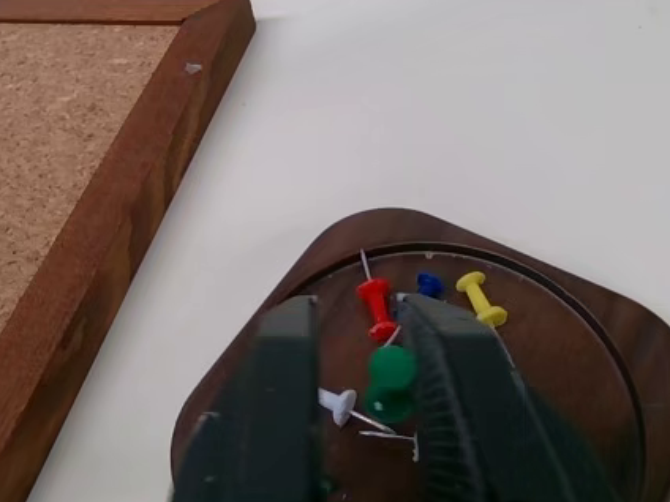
[INFO] red pushpin pixel: (376,305)
[INFO] distance between point (389,100) and point (59,365) (cm): 13
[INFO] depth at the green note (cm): no green note visible
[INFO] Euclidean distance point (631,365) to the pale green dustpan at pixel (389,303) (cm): pale green dustpan not visible
[INFO] point (51,84) depth (cm): 21
